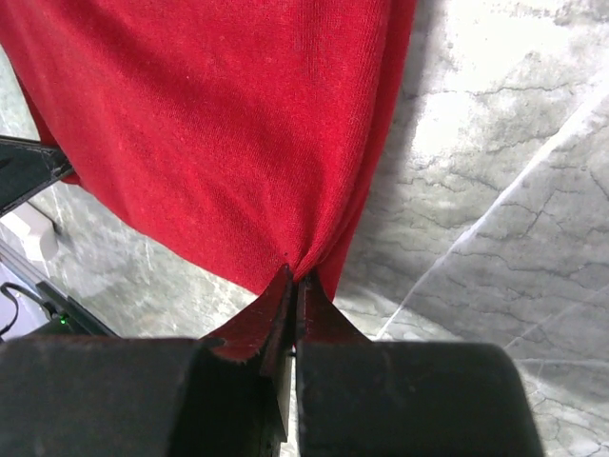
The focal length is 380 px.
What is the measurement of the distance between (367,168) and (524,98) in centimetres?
4.6

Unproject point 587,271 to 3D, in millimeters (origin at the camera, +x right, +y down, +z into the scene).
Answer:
(73, 12, 98)

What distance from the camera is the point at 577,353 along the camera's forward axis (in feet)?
0.358

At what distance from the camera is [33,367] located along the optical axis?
32 mm

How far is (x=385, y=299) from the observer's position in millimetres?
145

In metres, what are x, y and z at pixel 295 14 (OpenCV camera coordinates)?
(-0.005, -0.061, 0.107)

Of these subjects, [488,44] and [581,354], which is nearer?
[488,44]

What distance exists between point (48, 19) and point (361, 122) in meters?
0.164

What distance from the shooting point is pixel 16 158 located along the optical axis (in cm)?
22.5

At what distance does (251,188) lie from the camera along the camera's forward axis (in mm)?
143

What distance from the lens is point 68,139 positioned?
0.223 metres

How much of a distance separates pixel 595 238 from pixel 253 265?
11.9 centimetres

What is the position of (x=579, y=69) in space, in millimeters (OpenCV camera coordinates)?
(58, -34, 80)

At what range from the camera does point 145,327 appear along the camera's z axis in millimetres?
341

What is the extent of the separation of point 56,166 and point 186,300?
120mm

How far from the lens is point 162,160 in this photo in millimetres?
173

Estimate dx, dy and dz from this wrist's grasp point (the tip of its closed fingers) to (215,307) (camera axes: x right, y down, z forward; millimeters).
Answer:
(-56, 32, 86)

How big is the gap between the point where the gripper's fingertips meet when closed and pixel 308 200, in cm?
3.3

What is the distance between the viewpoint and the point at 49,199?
0.339 meters

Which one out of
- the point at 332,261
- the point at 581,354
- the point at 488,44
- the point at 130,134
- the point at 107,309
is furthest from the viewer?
the point at 107,309

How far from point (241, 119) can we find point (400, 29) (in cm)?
6.4

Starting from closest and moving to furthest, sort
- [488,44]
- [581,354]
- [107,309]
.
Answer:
1. [488,44]
2. [581,354]
3. [107,309]

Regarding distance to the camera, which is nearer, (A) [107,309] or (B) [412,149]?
(B) [412,149]

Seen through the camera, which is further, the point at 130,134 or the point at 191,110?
the point at 130,134

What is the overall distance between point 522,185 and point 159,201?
16.0 cm

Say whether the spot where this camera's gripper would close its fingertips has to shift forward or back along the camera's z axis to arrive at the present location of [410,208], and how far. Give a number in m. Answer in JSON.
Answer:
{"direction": "back", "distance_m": 0.028}

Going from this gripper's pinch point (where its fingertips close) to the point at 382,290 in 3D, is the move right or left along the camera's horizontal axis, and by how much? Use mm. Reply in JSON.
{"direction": "right", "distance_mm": 32}
